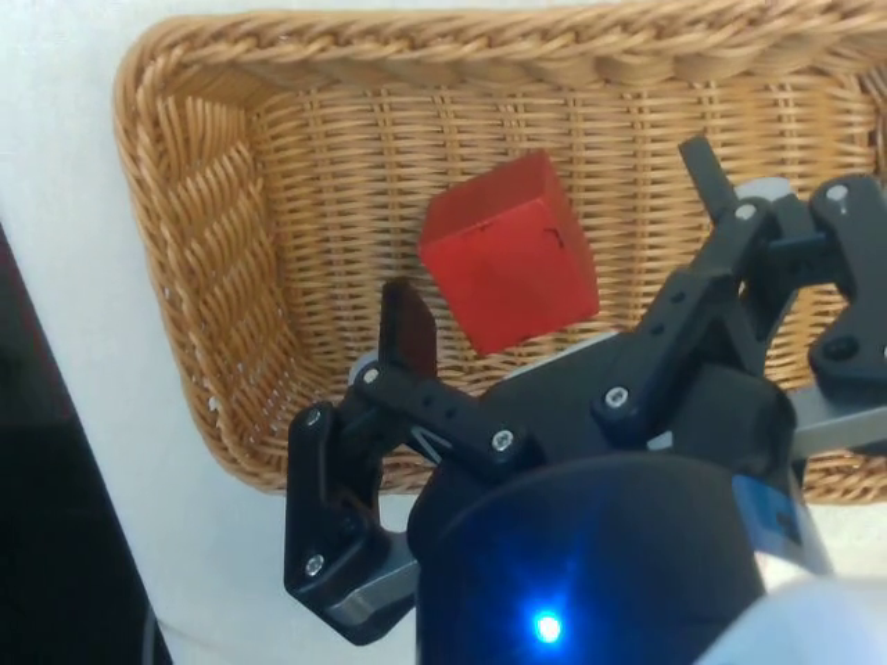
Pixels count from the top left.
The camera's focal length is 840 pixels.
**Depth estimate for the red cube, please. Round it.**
29 cm.

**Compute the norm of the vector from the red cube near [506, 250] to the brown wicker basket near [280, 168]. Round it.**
11 cm.

